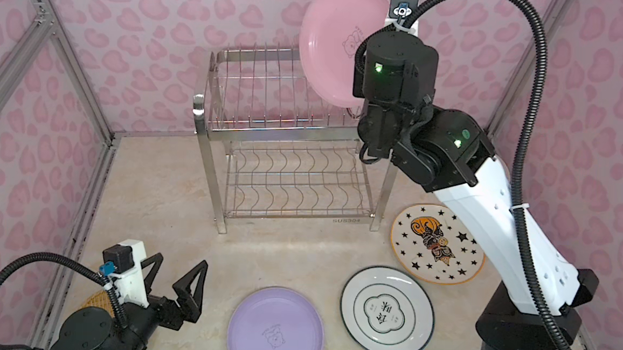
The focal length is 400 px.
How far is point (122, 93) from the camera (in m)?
1.152
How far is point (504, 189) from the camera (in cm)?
42.9
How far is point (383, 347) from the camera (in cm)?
82.0
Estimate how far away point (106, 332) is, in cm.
46.1
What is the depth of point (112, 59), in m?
1.064
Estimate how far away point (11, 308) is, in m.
0.846
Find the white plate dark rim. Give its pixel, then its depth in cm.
(385, 309), 88.2 cm
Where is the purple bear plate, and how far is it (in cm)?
(276, 335), 84.7 cm
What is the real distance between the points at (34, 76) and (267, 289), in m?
0.723
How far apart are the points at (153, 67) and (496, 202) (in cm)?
92.7
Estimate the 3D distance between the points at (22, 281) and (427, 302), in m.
0.885
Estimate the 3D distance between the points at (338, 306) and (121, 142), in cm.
79.0
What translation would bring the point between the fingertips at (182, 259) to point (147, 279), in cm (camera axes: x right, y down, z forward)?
-5.7, 3.4, 0.2
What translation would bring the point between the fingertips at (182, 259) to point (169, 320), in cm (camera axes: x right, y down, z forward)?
0.2, 6.6, -8.6
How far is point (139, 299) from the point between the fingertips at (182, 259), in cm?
11.1
